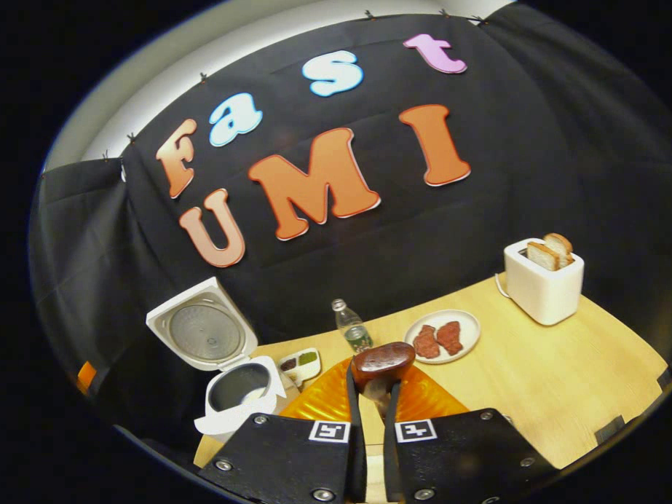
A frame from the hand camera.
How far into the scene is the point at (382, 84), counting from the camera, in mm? I'd say 555 mm.
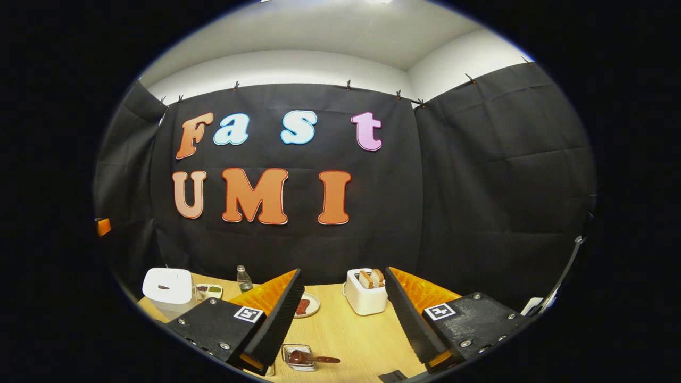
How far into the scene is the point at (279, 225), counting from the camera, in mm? I'd say 811 mm.
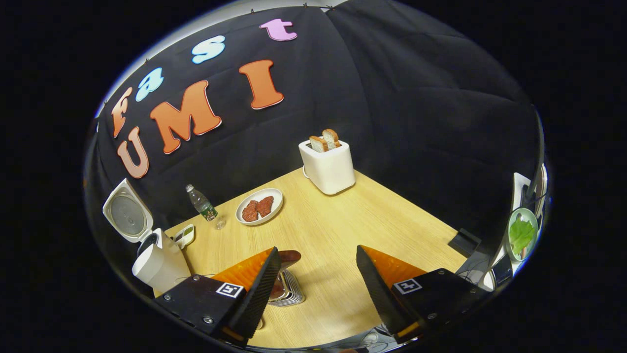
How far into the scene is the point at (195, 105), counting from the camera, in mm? I'd say 512 mm.
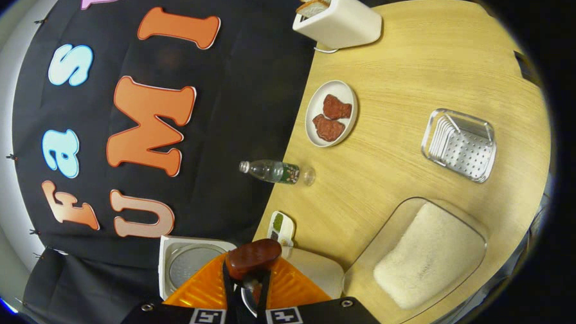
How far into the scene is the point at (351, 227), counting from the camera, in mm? I'd say 456 mm.
